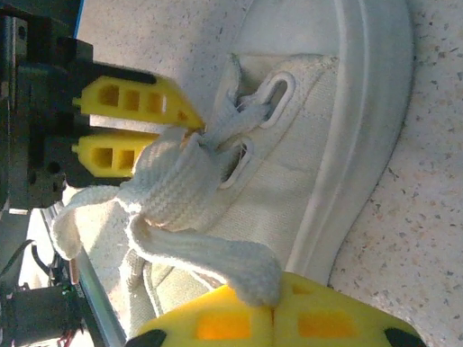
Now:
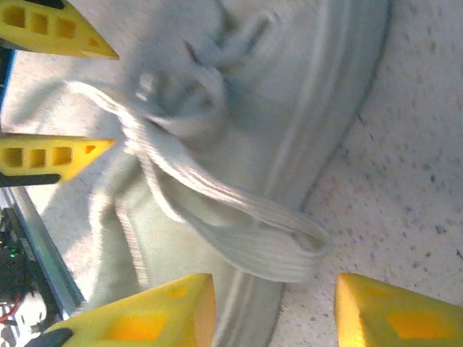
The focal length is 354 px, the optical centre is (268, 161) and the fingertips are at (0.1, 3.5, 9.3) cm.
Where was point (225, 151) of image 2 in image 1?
[247, 219]
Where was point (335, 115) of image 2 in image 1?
[362, 172]
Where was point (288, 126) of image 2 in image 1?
[311, 192]
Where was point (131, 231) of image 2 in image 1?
[156, 300]
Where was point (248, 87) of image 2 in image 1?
[267, 152]
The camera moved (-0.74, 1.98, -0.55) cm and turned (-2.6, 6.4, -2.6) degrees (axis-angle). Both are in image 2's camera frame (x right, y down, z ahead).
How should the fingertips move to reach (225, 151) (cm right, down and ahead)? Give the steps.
Same point in image 1: (247, 219)
Lens distortion: small
Corrected for the turn = (247, 219) rotated by (2.6, -6.4, 2.6) degrees = (205, 201)
Shift in y = 201 - 151 = 50 px
Pixels from centre = 201 - 161 = 40 px
Depth = (focal length · move down - pixels from centre · move ahead) / shift = (354 · 1.98 - 40 · (-0.55)) / 50 = (700.92 - (-22)) / 50 = 722.92 / 50 = 14.5 cm
Right of the camera = (x - centre x) · depth / focal length = (225 - 268) · 14.5 / 354 = -1.8 cm
Down from the camera = (y - centre y) · depth / focal length = (151 - 161) · 14.5 / 354 = -0.4 cm
From the fingertips = (right, down, depth) - fingertips = (-1.8, -0.4, 14.5) - (0.1, 3.5, 9.3) = (-1.9, -3.9, 5.2) cm
Would closing now pinch that exact spot? no
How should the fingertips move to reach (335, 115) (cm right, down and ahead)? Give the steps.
Same point in image 1: (362, 172)
Lens distortion: small
Corrected for the turn = (362, 172) rotated by (2.6, -6.4, 2.6) degrees = (320, 159)
Shift in y = 159 - 115 = 44 px
Pixels from centre = 159 - 161 = -2 px
Depth = (focal length · move down - pixels from centre · move ahead) / shift = (354 · 1.98 - (-2) · (-0.55)) / 44 = (700.92 - 1.1) / 44 = 699.82 / 44 = 15.9 cm
Right of the camera = (x - centre x) · depth / focal length = (335 - 268) · 15.9 / 354 = 3.0 cm
Down from the camera = (y - centre y) · depth / focal length = (115 - 161) · 15.9 / 354 = -2.1 cm
From the fingertips = (right, down, depth) - fingertips = (3.0, -2.1, 15.9) - (0.1, 3.5, 9.3) = (2.9, -5.6, 6.6) cm
Would closing now pinch that exact spot? no
